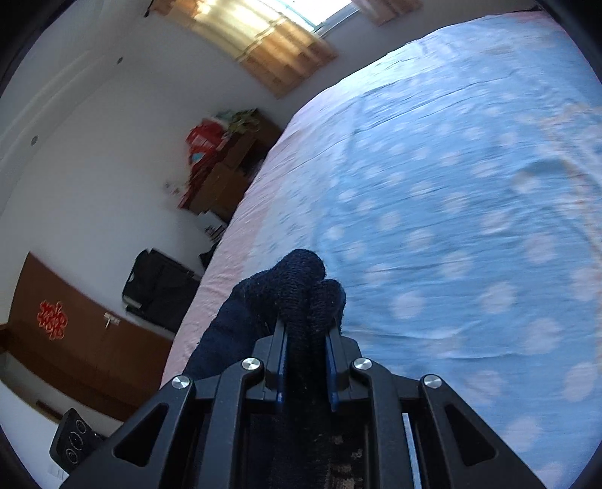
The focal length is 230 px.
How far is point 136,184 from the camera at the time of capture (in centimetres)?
171.6

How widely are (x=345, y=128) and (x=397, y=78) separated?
242 millimetres

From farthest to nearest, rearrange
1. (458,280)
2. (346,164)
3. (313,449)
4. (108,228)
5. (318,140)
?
(108,228)
(318,140)
(346,164)
(458,280)
(313,449)

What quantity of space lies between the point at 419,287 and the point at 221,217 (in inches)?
76.39

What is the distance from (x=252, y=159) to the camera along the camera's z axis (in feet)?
6.879

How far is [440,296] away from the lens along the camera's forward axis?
184mm

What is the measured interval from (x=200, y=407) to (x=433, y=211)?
269 mm

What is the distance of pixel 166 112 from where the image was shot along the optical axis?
6.157ft

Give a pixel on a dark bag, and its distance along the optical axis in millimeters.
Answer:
[158,290], 1703 millimeters

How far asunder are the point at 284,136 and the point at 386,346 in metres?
1.003

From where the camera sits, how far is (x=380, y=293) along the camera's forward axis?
0.777 feet

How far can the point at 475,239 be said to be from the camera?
0.575 feet

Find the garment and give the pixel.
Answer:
(297, 286)

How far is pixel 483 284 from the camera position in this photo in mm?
153

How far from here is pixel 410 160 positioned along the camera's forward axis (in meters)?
0.292

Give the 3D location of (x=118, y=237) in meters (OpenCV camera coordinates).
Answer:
(-1.635, -0.181, 1.580)

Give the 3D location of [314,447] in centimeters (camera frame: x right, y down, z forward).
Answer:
(0.5, 8.3, 7.7)

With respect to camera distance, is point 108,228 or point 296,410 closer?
point 296,410

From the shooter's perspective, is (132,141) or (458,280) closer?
(458,280)
